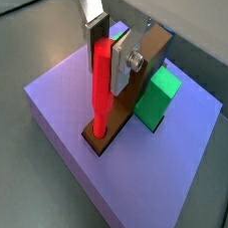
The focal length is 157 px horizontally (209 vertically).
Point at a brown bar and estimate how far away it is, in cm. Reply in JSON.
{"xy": [125, 104], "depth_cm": 22.0}
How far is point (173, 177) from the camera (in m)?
0.195
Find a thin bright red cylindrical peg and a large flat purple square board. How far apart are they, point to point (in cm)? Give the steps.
Thin bright red cylindrical peg: pixel (102, 90), depth ≈ 14.7 cm
Large flat purple square board: pixel (69, 130), depth ≈ 20.6 cm
Offset in the image plane ≈ 5.5 cm
Depth offset = 20.6 - 14.7 = 5.9 cm
Straight-line distance = √(offset in the image plane² + depth offset²) = √(5.5² + 5.9²) = 8.1 cm
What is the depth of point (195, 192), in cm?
24.6
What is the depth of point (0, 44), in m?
0.337
